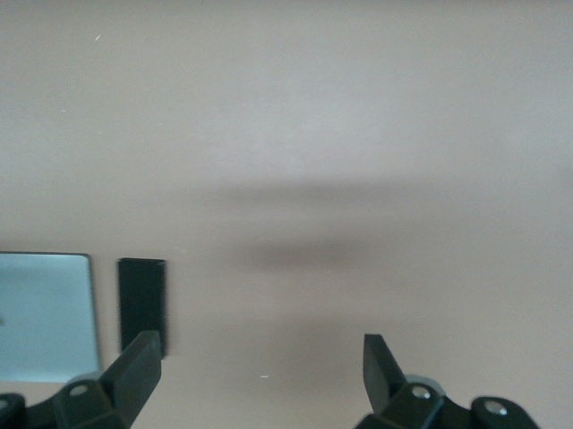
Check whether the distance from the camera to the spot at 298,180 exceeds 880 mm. no
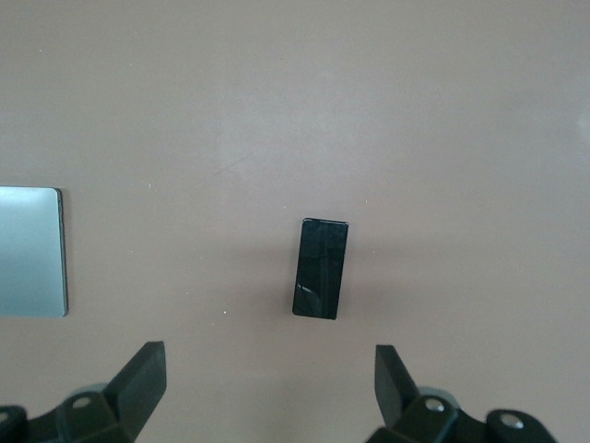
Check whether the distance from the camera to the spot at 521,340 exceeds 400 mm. yes
